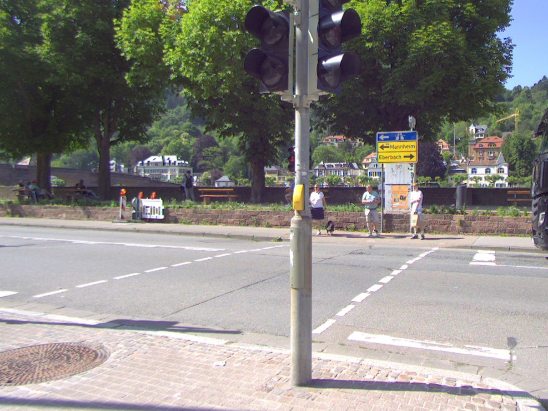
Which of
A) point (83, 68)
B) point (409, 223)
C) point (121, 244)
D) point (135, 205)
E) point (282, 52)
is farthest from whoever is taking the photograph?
point (83, 68)

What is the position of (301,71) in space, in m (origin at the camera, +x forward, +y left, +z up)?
(3.28, -0.21, 0.96)

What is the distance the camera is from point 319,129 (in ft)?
70.7

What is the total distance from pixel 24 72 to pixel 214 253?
23.4 metres

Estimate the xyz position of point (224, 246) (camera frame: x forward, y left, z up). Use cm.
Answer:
(1161, 121, -100)

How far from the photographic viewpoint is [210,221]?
19.5 m

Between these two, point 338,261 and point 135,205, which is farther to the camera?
point 135,205

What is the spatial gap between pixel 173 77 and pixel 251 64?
20.8 metres

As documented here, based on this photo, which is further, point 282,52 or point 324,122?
point 324,122

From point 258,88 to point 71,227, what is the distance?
56.2 feet

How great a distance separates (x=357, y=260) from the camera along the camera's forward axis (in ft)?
29.2

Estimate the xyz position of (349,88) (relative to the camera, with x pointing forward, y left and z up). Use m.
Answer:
(18.66, -3.22, 4.77)

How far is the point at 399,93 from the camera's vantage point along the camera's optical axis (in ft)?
58.0

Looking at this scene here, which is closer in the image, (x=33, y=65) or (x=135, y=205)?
(x=135, y=205)

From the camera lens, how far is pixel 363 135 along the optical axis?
69.8 feet

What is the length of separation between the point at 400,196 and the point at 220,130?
12.2 meters

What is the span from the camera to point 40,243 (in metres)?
12.6

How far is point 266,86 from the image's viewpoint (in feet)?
10.4

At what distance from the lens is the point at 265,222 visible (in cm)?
1848

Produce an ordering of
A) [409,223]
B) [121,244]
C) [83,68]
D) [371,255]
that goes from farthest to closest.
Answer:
[83,68] > [409,223] > [121,244] > [371,255]

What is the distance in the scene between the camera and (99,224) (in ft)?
61.2

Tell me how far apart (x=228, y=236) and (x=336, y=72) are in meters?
12.2

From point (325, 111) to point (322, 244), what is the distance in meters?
10.2
